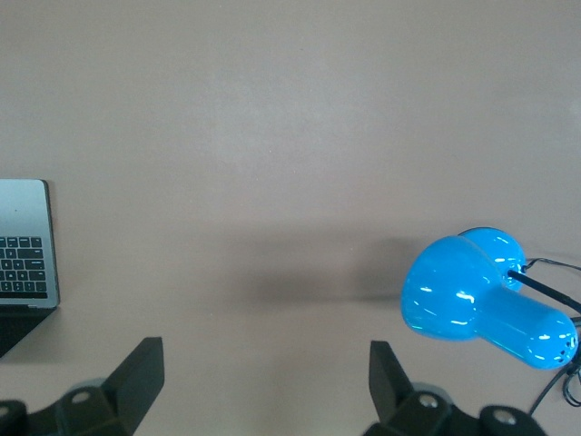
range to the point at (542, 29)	0.52m
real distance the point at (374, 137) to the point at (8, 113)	0.57m
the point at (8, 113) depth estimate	0.54m
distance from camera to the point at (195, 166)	0.55m
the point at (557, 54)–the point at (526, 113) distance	0.09m
